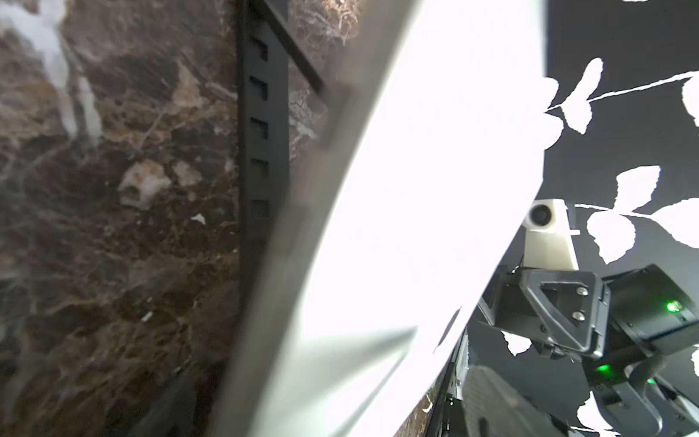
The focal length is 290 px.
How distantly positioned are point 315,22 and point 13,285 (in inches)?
7.04

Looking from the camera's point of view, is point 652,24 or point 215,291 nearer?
point 215,291

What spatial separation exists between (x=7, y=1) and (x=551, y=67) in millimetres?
739

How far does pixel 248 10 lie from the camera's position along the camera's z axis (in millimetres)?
123

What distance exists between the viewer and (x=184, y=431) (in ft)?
0.256

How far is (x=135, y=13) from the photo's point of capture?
8.6 centimetres

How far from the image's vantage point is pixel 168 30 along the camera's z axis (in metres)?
0.095

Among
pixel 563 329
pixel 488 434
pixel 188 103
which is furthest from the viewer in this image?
pixel 563 329

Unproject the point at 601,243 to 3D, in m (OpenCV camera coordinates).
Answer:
(0.475, 0.045, 0.608)

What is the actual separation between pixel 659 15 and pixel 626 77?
0.088 meters

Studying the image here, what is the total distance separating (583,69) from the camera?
0.578m

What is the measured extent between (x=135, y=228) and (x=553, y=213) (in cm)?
34.8

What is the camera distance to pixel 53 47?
0.068 m

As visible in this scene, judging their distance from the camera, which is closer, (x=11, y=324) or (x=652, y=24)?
(x=11, y=324)

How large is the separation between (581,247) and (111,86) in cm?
75.8

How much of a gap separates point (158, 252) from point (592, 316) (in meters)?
0.311

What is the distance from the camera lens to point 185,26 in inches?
3.95

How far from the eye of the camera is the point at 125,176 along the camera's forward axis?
82mm

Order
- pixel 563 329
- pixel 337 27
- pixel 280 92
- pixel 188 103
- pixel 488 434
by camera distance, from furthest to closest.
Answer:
pixel 563 329
pixel 337 27
pixel 280 92
pixel 188 103
pixel 488 434

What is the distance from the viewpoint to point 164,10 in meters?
0.094

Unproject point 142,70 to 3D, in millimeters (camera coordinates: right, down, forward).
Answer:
(-66, -44, 87)

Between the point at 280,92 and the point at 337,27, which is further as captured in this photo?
the point at 337,27

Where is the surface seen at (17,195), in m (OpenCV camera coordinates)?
(-0.080, -0.005, 0.062)
